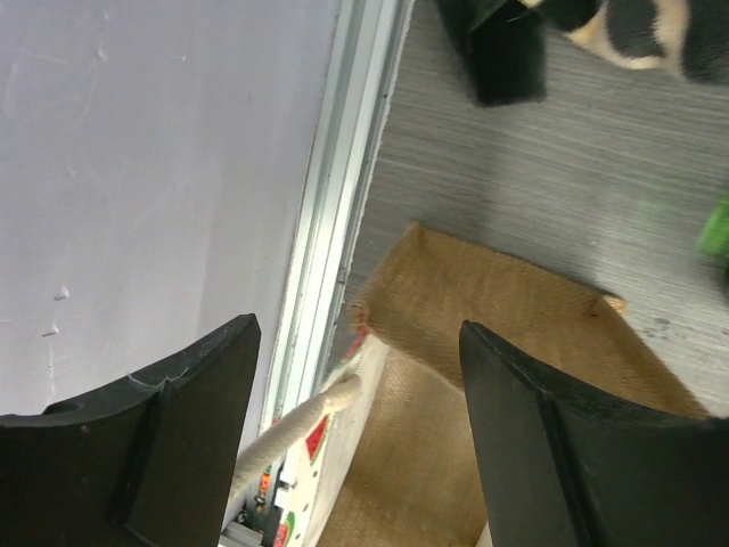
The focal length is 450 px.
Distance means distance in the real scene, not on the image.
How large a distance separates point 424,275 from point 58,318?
0.167m

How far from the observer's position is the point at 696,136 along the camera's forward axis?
239mm

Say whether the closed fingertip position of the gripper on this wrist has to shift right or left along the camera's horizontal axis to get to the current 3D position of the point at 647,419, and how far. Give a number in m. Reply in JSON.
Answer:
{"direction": "right", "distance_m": 0.045}

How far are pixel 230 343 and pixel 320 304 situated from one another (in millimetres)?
227

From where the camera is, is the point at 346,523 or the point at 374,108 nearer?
the point at 374,108

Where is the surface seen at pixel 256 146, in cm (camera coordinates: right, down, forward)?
(-6.4, -7.6, 26.3)

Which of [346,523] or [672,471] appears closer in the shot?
[672,471]

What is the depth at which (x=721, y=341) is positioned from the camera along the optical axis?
0.848ft

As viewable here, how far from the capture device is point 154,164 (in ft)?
0.642

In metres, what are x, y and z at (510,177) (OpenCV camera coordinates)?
(0.089, -0.060, 0.270)

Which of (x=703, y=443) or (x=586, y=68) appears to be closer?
(x=703, y=443)

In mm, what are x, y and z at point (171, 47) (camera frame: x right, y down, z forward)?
(-80, -95, 183)

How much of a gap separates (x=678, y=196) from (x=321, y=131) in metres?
0.223

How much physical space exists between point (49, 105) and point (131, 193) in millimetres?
49

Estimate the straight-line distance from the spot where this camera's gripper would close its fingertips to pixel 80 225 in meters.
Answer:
0.114

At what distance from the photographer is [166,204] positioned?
21.1 centimetres

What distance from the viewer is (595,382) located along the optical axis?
0.186 m

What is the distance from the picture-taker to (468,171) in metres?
0.277

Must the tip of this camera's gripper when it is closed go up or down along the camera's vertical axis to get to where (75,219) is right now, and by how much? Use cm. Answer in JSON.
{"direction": "up", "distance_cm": 3.8}

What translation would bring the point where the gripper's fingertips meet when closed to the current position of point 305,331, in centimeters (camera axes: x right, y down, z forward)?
(-4.5, 2.7, 20.6)

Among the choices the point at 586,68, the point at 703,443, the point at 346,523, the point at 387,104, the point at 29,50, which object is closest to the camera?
the point at 703,443

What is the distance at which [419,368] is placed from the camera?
31.6 cm

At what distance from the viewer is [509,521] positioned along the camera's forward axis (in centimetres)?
9.9

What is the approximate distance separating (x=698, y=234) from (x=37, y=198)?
1.037 ft

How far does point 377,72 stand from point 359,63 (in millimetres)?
14

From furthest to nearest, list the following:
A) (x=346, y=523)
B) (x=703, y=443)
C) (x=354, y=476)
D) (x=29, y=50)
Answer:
(x=354, y=476) > (x=346, y=523) > (x=29, y=50) > (x=703, y=443)

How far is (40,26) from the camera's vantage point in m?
0.133
